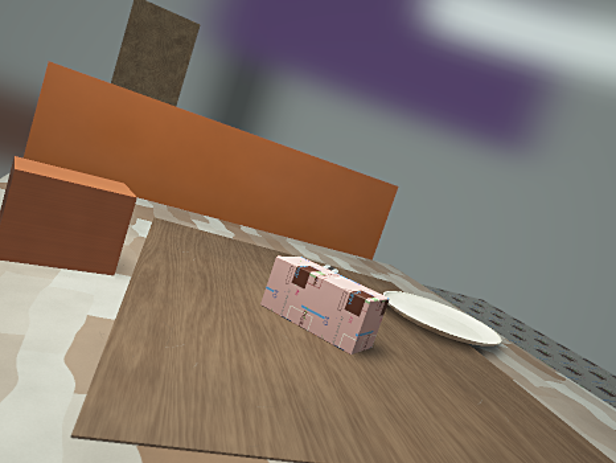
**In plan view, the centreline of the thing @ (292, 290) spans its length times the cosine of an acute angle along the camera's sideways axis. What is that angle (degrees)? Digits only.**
35

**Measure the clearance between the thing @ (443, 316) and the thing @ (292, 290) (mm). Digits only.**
116

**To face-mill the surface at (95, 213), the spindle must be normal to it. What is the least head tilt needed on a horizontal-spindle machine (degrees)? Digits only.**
0

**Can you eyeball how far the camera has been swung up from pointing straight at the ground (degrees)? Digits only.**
82

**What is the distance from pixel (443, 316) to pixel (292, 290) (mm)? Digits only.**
277

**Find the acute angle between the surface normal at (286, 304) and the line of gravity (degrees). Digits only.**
90

